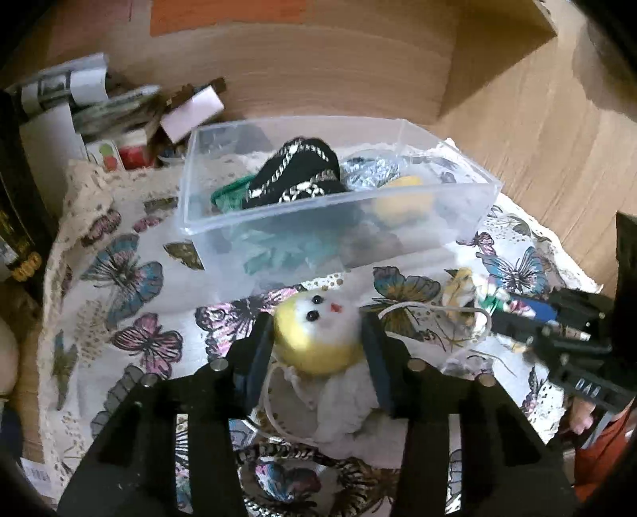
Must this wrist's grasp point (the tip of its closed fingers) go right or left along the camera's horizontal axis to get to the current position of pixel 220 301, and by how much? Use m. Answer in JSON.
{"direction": "left", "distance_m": 0.062}

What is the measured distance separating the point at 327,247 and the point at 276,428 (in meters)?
0.11

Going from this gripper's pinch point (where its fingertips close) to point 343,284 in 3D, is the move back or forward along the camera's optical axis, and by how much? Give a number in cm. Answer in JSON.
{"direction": "forward", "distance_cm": 3.5}

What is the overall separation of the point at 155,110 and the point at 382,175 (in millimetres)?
255

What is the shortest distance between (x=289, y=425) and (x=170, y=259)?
0.488 feet

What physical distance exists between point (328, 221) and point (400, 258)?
8.5cm

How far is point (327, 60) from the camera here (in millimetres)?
278

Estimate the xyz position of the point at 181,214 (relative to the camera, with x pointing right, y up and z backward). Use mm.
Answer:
(-67, 21, -105)

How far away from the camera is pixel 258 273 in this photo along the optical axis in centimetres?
14.3

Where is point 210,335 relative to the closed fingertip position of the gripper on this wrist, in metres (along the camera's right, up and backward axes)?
(-0.065, -0.012, -0.002)

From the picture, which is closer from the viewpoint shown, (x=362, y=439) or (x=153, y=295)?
(x=362, y=439)

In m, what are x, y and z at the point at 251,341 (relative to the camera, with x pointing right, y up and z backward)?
(-0.027, -0.034, -0.094)

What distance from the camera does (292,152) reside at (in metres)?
0.17

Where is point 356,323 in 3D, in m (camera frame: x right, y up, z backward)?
(0.018, -0.031, -0.112)

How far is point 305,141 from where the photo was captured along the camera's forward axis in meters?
0.18

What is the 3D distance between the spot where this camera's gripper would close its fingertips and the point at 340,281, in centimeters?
4.3

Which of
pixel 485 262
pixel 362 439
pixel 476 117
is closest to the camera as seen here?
pixel 362 439

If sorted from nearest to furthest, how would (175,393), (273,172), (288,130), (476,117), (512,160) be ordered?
(175,393), (273,172), (288,130), (512,160), (476,117)

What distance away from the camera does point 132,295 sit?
145 mm

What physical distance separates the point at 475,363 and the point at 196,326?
0.590ft

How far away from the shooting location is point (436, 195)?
0.490ft

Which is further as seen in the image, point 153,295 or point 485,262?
point 485,262

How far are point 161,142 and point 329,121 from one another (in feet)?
0.64

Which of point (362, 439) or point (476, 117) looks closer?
point (362, 439)

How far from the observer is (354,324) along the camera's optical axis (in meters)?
0.11

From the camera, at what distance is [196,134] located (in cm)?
18.5

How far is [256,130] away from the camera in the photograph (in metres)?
0.22
